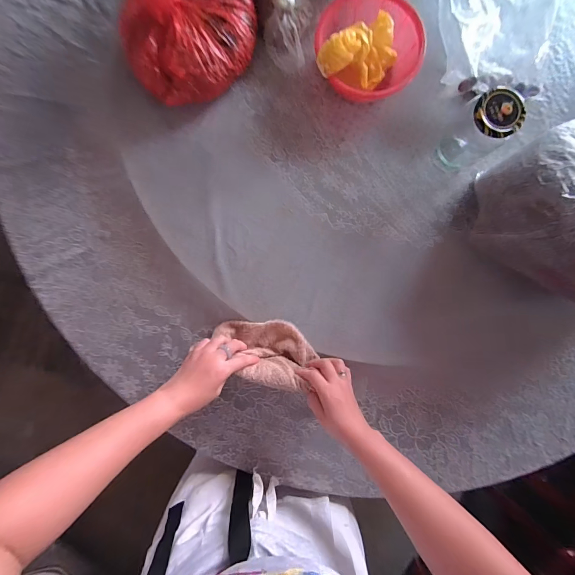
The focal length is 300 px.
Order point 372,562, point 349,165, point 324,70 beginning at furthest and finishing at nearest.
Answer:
1. point 372,562
2. point 349,165
3. point 324,70

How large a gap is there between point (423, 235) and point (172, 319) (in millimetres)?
489

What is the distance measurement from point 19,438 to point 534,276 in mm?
2020

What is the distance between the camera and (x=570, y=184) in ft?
1.373

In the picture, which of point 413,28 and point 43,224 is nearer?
point 413,28

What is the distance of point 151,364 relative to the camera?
1.863 ft

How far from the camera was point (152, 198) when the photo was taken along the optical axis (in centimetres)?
54.5

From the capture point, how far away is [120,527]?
4.552 ft

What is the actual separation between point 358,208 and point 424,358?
313mm

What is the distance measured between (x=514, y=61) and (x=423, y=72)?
0.135 metres

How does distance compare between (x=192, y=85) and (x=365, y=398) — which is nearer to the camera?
(x=192, y=85)

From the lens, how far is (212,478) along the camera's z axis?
22.90 inches

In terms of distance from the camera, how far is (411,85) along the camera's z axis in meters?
0.542

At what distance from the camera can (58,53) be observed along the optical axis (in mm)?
568

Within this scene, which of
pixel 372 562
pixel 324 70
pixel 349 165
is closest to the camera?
pixel 324 70

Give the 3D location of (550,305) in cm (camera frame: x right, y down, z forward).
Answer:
(44.6, 3.0, 51.0)

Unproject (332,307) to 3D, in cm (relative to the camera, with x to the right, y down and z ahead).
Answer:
(8.3, 3.7, 55.2)

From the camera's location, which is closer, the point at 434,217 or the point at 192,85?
the point at 192,85

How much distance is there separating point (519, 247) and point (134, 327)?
2.223ft

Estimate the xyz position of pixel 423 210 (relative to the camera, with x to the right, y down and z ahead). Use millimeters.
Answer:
(249, -140, 550)

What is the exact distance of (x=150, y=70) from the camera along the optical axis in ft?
1.575

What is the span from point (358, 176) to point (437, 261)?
21.0 centimetres

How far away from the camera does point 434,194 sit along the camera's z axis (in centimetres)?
54.9
